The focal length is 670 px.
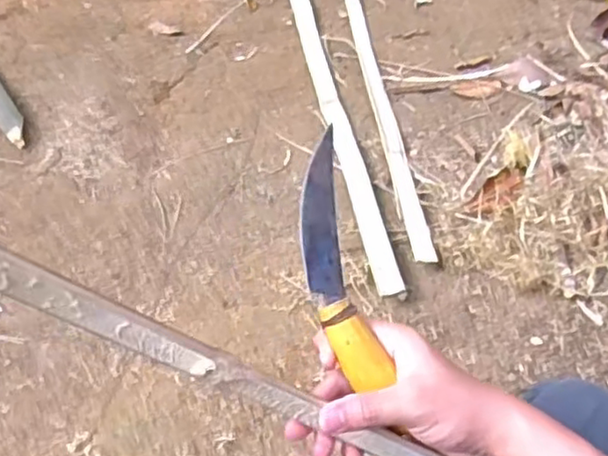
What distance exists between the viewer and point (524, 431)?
43.3 cm

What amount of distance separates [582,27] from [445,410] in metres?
1.097

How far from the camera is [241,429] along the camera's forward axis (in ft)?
2.704

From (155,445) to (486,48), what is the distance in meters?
0.929

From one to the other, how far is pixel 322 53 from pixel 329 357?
3.021ft

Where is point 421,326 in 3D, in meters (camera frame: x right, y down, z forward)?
(0.158, 0.132, 0.903)

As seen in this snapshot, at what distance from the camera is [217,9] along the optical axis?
4.620 feet

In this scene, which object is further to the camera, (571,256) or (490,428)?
(571,256)

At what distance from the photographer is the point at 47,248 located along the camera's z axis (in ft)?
3.286

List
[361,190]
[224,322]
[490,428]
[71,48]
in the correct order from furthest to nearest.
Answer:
1. [71,48]
2. [361,190]
3. [224,322]
4. [490,428]

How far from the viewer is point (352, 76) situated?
1.218 meters

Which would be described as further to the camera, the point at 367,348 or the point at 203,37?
the point at 203,37

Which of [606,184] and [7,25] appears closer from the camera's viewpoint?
[606,184]

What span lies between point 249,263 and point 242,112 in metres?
0.340

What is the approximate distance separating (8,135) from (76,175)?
0.144 m

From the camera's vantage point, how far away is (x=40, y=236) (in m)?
1.011

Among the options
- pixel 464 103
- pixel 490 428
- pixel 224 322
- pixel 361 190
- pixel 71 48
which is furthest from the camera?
pixel 71 48

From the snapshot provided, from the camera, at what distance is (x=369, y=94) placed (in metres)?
1.182

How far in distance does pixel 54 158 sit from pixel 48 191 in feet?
0.252

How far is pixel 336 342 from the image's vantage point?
45.4 centimetres

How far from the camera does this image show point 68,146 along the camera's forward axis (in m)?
1.135

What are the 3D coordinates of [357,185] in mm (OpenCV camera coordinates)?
(83, -66, 1035)

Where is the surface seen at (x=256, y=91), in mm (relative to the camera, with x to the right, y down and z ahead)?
(-87, -249, 1220)
